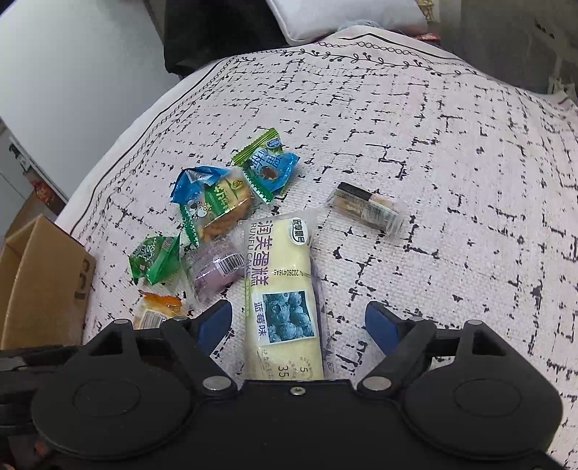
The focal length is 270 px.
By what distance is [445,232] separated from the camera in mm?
165

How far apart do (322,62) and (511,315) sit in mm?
392

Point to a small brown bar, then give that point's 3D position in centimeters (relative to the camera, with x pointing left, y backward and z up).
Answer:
(367, 210), at (-5.2, -17.7, 1.7)

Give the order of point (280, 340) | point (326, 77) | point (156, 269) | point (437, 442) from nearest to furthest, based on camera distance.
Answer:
point (437, 442) → point (280, 340) → point (156, 269) → point (326, 77)

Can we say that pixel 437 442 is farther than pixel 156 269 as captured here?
No

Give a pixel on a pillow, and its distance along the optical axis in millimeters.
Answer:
(337, 16), 373 millimeters

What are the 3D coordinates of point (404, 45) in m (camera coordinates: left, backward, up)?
(-0.173, -0.314, 0.291)

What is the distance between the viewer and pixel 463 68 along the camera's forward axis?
0.264 m

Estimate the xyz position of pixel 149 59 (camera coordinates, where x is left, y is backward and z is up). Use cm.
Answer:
(76.1, -110.6, 94.7)

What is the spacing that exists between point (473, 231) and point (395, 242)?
0.059 metres

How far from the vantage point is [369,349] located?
141mm

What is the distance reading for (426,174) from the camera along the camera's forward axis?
0.195 meters

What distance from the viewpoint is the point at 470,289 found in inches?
5.54

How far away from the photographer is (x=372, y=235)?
0.182m

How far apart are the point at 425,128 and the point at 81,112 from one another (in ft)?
4.640

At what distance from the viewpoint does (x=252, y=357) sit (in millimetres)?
128

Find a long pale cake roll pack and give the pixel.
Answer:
[280, 286]

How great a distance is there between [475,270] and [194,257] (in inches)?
7.90

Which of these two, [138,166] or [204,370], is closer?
[204,370]

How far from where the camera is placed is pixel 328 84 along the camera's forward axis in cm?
32.0
